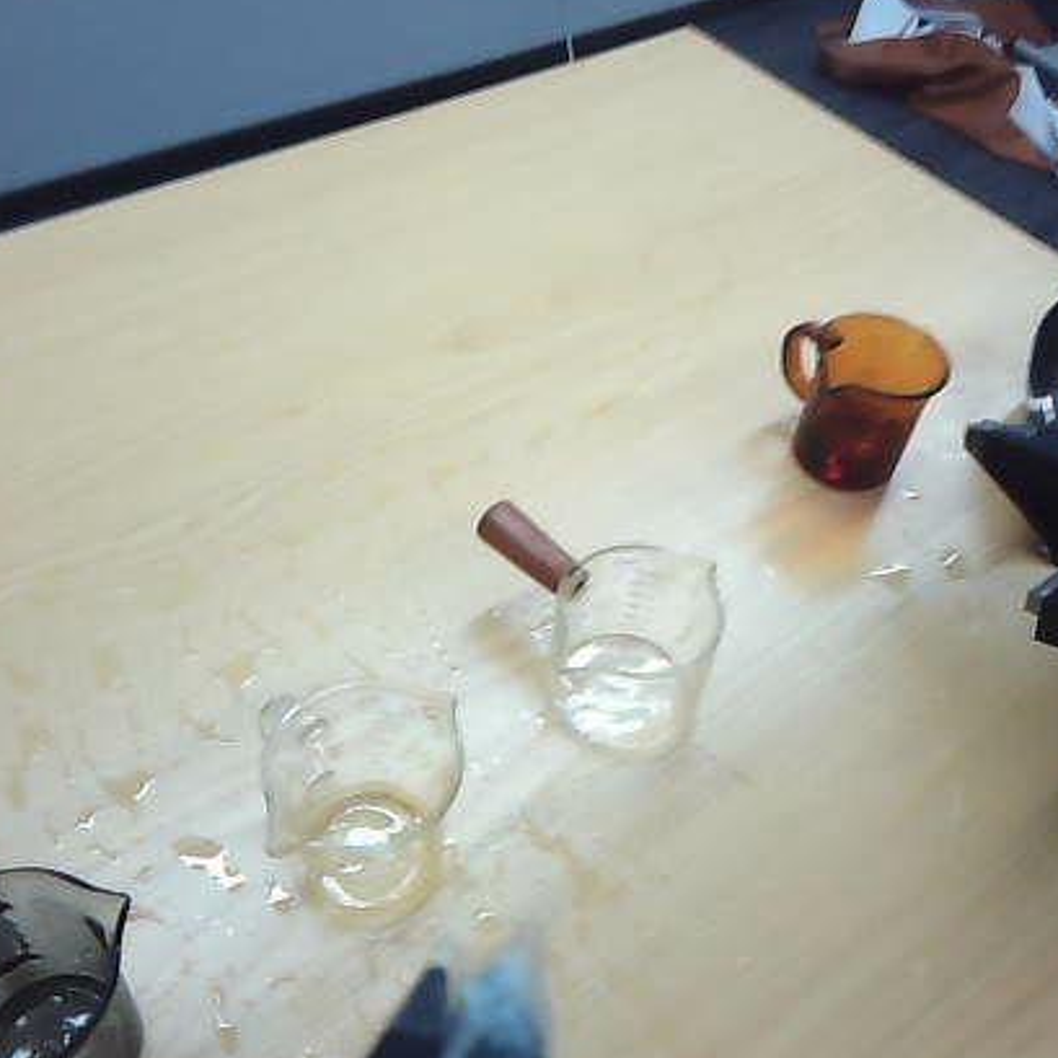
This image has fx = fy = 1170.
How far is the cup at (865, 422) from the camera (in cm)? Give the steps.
Actual size ≈ 7.9 cm
Opposite edges: (865, 314), (865, 487)
Size in the image = 487 − 314 = 173 px
Depth = focal length × actual size / size in the image = 1170 × 7.9 / 173 = 53.4 cm
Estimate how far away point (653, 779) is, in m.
0.431
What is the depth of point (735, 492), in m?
0.533
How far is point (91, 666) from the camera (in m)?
0.438
